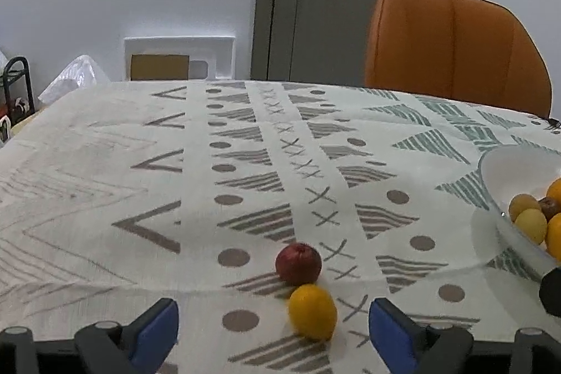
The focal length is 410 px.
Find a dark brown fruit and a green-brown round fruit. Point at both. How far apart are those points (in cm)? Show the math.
Dark brown fruit: at (299, 264), depth ≈ 21.7 cm
Green-brown round fruit: at (533, 224), depth ≈ 25.0 cm
Gap across the image ≈ 17.0 cm
Depth gap = 25.0 - 21.7 = 3.3 cm
Straight-line distance = √(gap across the image² + depth gap²) = √(17.0² + 3.3²) = 17.3 cm
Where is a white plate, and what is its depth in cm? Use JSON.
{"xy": [511, 171], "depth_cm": 31.1}
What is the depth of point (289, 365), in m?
0.18
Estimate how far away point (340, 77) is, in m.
1.71
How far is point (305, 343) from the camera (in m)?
0.19
